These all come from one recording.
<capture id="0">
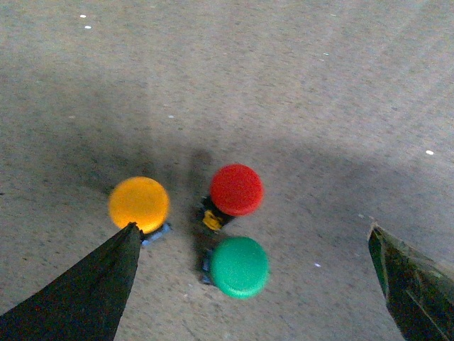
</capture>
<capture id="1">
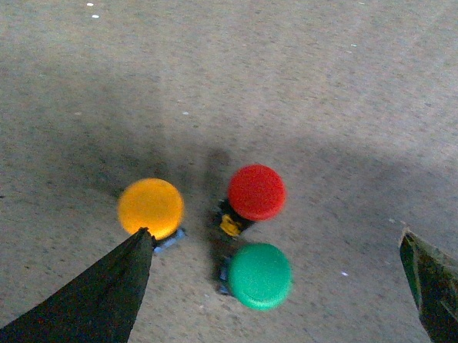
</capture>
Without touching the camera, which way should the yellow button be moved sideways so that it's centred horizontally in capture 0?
right
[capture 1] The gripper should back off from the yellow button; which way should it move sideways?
right
